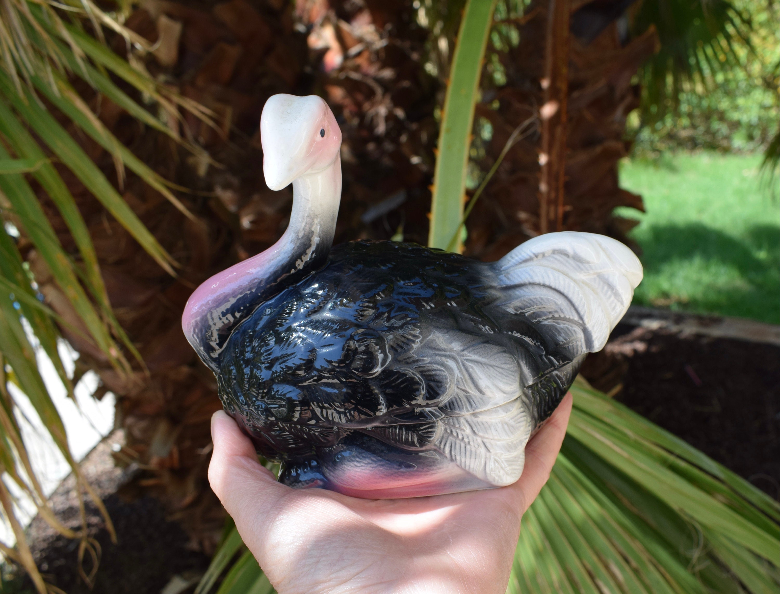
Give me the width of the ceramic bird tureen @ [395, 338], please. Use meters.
about 0.146 m
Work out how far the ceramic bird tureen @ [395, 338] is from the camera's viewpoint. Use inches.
about 11.0 in
